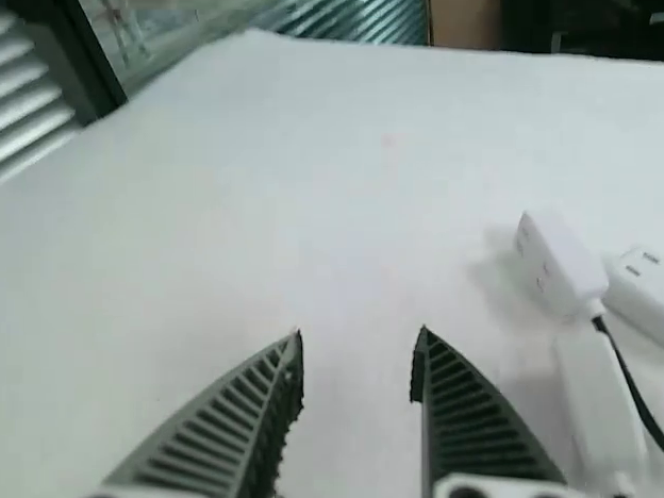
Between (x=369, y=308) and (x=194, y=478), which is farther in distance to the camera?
(x=369, y=308)

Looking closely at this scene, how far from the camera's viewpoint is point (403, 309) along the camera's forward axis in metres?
0.228

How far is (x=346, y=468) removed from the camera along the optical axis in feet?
0.616

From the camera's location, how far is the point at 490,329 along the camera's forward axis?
0.216 meters

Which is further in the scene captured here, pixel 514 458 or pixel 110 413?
pixel 110 413

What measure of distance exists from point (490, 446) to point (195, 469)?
0.050 metres

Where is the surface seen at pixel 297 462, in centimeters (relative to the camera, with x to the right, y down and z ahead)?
(-1.4, 8.4, 19.3)

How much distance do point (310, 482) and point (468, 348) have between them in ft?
0.282

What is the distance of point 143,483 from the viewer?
0.257 ft

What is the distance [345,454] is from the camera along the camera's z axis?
0.191 metres

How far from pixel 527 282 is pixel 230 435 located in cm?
17.9

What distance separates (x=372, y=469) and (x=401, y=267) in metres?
0.096

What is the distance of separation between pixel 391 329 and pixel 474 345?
0.036 meters

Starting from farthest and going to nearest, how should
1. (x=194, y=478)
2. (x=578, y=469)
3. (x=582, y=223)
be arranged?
(x=582, y=223) > (x=578, y=469) > (x=194, y=478)

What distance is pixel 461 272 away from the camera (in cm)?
23.6

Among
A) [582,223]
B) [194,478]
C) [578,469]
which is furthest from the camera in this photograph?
[582,223]

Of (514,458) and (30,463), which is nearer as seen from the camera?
(514,458)

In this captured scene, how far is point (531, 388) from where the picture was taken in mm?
199

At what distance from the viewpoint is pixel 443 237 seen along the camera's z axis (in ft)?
0.824

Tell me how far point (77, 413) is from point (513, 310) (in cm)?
20.6

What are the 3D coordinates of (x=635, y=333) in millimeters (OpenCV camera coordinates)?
(121, 34, 197)

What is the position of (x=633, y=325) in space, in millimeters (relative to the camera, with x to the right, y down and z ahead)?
(121, 30, 198)

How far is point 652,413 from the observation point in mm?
179
